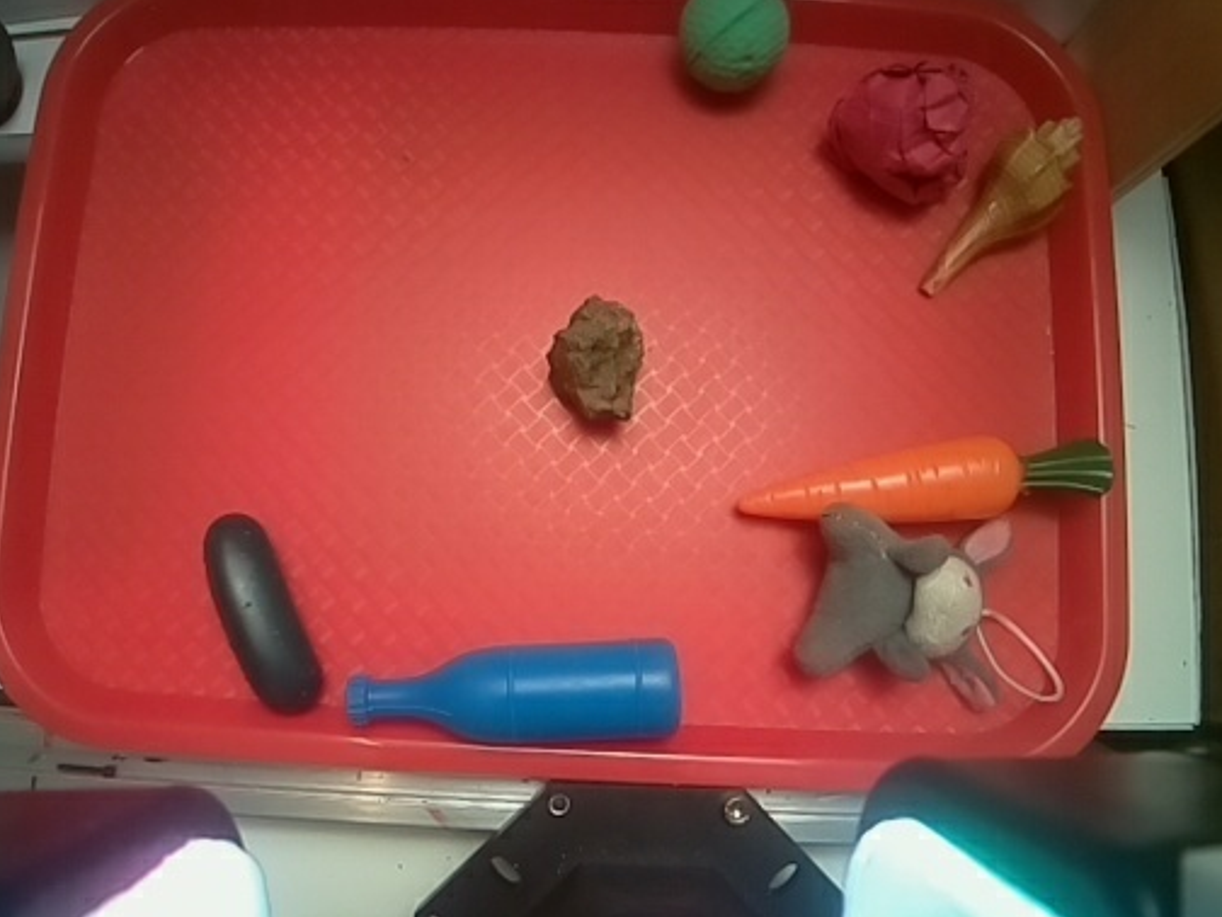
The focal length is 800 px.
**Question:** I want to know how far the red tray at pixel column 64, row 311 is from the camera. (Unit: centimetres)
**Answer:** 32.6

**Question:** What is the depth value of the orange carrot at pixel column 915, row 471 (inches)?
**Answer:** 11.7

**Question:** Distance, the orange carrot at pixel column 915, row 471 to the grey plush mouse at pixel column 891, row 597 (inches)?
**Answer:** 2.0

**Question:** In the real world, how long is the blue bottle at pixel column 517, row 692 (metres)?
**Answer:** 0.120

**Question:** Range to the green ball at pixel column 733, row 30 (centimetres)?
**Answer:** 30.1

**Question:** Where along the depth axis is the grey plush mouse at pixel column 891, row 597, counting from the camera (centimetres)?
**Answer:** 28.1

